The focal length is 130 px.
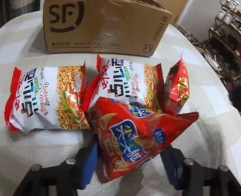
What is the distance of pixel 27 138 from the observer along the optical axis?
10.3 centimetres

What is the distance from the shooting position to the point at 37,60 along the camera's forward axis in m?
0.16

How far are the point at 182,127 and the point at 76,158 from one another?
71 mm

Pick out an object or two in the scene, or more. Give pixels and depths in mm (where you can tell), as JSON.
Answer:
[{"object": "red cookie packet", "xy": [177, 88], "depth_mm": 116}, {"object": "open cardboard SF box", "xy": [100, 22]}, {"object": "shoe rack", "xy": [240, 37]}, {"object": "red chip bag", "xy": [133, 138], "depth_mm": 76}]

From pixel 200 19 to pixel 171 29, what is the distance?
6.683 feet

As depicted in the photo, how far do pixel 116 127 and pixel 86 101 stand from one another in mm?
43

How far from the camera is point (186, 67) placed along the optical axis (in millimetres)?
235

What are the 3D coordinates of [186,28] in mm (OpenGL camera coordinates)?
(1231, 1392, -1943)

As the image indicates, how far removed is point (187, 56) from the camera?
0.27 metres

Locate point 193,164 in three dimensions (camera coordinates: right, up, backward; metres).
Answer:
(0.046, -0.043, -0.062)

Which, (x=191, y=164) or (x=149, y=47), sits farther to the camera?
(x=149, y=47)

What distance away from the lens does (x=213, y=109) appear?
184 mm

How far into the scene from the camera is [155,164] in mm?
113

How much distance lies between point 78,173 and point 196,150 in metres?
0.14

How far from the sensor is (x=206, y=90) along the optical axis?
21.1 cm

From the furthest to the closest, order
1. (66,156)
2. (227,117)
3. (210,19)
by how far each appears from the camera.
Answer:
(210,19), (227,117), (66,156)

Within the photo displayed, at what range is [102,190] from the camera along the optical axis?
0.301 ft

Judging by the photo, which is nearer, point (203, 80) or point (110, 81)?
point (110, 81)
